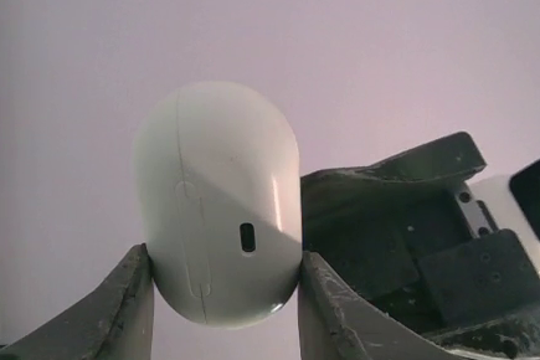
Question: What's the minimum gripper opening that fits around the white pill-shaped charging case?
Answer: My estimate is 0.038 m.

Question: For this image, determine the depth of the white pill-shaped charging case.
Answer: Estimated at 0.115 m.

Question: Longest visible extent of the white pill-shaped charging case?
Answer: Probably 0.060 m.

